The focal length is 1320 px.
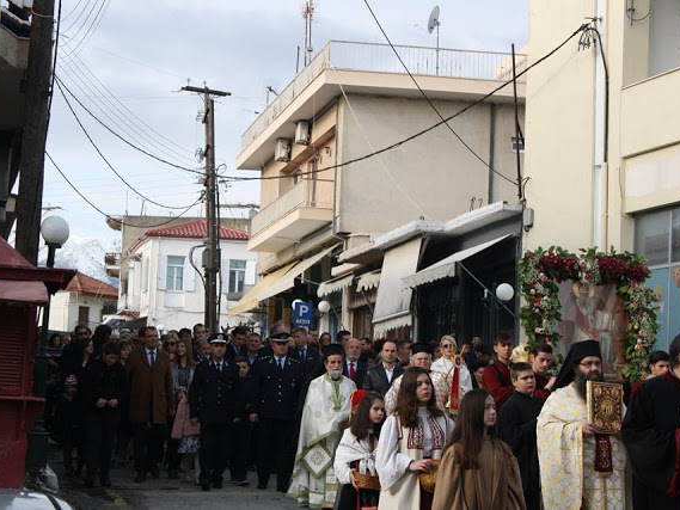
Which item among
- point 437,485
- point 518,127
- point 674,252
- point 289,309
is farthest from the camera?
point 289,309

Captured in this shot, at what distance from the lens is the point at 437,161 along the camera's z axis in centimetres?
3317

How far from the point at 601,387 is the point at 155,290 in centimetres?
6340

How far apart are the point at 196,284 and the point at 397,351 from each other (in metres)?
57.2

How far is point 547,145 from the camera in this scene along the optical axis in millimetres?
21336

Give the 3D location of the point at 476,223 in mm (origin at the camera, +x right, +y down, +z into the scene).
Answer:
(2559, -584, 24893)

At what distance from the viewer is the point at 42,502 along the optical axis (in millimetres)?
4829

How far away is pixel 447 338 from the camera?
14532 millimetres

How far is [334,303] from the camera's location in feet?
120

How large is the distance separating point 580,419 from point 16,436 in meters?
6.28

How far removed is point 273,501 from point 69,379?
3.14 m

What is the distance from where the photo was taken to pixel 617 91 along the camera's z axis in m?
19.5

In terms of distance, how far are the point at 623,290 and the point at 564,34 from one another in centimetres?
748

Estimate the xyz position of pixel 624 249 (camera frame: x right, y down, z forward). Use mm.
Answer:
(4094, -86, 19091)

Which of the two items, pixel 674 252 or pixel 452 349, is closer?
pixel 452 349

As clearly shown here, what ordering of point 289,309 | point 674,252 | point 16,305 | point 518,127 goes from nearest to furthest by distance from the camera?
point 16,305 < point 674,252 < point 518,127 < point 289,309

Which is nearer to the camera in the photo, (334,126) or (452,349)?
(452,349)

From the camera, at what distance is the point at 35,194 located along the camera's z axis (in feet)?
54.5

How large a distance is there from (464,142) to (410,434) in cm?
2336

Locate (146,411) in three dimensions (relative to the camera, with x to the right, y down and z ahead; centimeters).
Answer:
(-257, 208, 1755)

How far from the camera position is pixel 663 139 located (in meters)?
18.2

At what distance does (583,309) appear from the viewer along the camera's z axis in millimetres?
14839

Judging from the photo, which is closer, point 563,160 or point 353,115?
point 563,160
